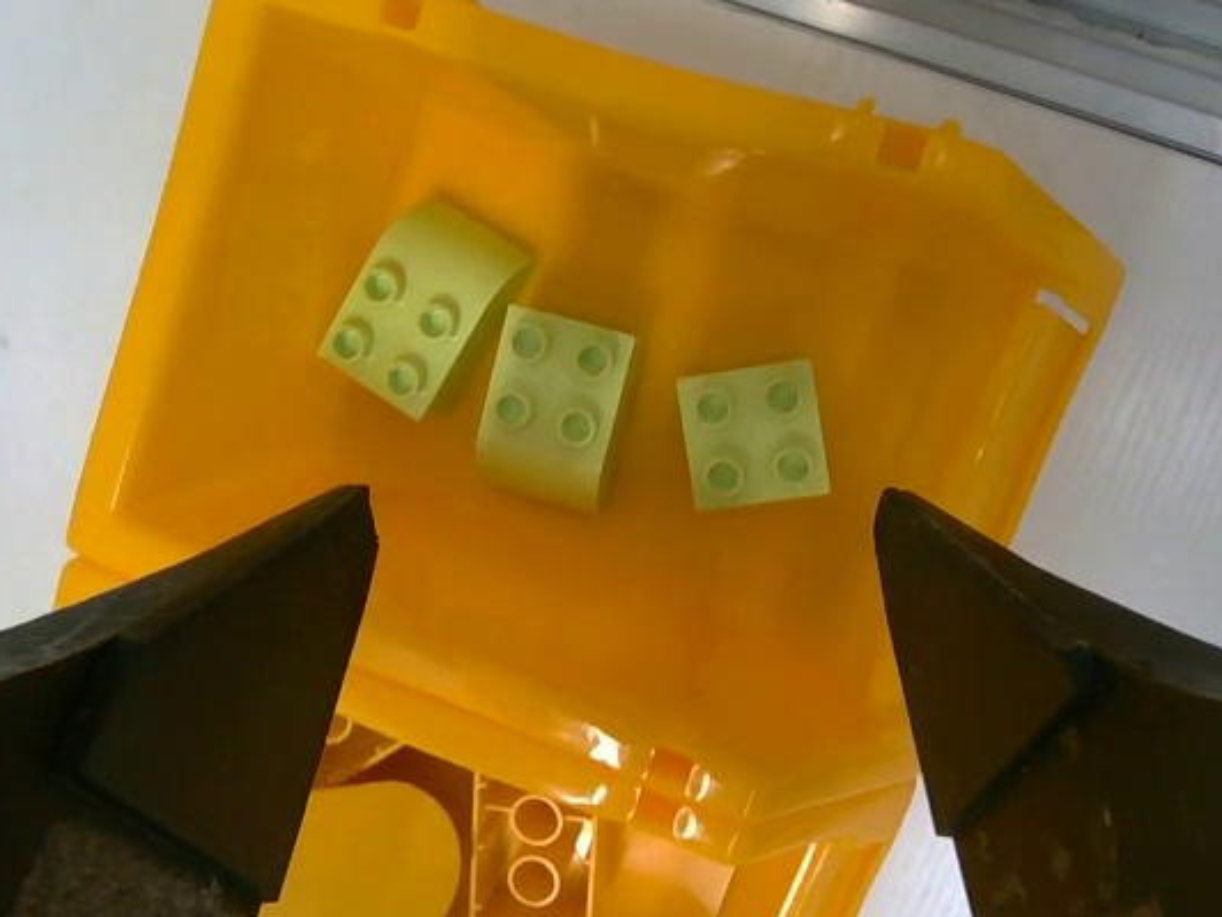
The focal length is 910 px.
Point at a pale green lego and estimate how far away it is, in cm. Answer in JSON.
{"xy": [430, 295], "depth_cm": 21.5}
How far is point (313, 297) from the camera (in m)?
0.211
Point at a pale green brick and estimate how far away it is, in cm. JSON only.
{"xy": [561, 371], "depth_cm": 21.4}
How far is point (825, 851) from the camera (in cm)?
19.3
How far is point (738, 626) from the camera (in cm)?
23.1
